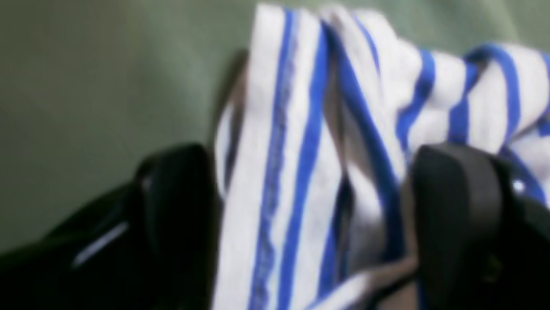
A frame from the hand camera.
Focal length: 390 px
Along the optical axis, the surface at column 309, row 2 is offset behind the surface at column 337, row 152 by 0.046m.
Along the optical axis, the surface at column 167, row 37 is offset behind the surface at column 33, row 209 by 0.020m.
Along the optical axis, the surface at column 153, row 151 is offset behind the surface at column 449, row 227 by 0.048m.
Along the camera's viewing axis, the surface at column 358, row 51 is 0.110m out.
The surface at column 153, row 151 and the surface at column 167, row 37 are 0.040m apart.
